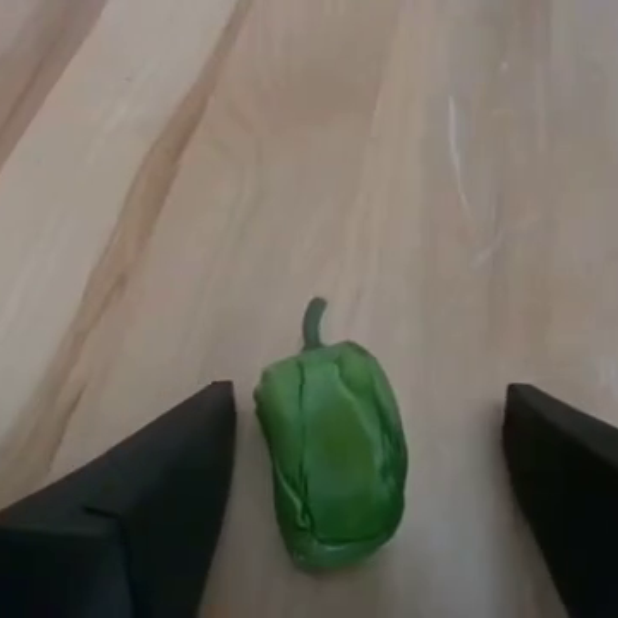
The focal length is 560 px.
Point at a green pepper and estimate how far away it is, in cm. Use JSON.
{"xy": [333, 450], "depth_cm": 8.5}
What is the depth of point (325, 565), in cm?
8.8
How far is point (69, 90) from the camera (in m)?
0.157
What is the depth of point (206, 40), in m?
0.166
